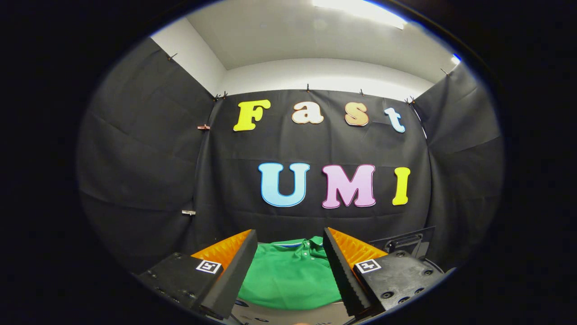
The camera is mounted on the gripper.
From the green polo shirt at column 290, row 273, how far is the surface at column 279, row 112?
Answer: About 45.6 inches.
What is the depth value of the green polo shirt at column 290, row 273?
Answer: I'd say 11.0 inches.
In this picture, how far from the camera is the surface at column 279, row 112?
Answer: Maybe 43.4 inches.
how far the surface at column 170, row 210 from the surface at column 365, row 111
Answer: About 66.6 inches apart.
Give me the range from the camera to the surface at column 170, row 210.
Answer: It's 26.7 inches away.
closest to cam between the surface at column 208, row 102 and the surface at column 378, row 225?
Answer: The surface at column 378, row 225 is nearer the lens.
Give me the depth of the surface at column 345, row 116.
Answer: Approximately 41.5 inches.
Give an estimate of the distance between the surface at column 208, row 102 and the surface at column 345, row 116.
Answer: Close to 47.1 inches.
